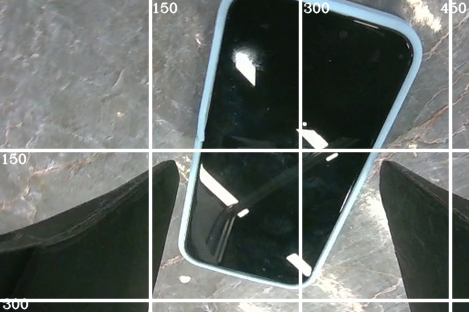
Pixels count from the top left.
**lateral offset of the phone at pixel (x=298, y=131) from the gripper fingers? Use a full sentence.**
The off-center distance of the phone at pixel (x=298, y=131) from the gripper centerline is 9 millimeters right.

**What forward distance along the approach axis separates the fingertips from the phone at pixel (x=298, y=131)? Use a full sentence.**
The gripper's remaining advance to be level with the phone at pixel (x=298, y=131) is 11 millimeters.

